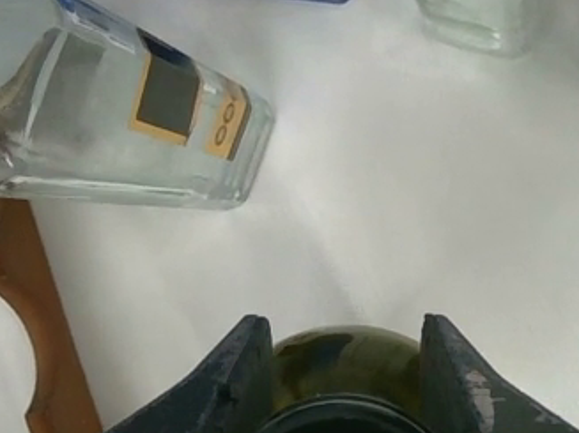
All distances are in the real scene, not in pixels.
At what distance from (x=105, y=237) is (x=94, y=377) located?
7.8cm

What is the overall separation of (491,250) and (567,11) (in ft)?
0.40

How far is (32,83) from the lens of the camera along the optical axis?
0.23m

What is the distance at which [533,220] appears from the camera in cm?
36.5

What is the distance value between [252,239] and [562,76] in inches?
6.99

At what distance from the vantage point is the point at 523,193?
36.7cm

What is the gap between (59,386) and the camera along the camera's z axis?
41.3cm

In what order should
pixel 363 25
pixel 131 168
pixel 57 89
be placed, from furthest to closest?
1. pixel 363 25
2. pixel 131 168
3. pixel 57 89

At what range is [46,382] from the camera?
41.0 cm

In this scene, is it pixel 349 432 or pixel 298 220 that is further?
pixel 298 220

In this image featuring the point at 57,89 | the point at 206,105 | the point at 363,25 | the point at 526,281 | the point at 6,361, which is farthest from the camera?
the point at 6,361

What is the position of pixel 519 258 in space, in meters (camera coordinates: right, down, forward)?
(0.113, 0.021, 0.366)

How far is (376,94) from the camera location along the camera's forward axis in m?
0.39

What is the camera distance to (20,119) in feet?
0.74

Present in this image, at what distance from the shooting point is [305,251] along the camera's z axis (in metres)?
0.40

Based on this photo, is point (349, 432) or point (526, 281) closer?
point (349, 432)

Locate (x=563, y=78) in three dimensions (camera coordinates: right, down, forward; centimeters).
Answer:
(13.3, -6.7, 36.2)

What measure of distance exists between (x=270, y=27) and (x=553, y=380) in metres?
0.23

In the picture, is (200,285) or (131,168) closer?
(131,168)

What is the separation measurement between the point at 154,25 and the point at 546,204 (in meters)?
0.23

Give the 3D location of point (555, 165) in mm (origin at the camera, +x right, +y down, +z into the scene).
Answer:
(129, -25, 362)

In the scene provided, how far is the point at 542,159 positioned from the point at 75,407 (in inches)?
10.91

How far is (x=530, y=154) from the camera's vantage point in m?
0.37
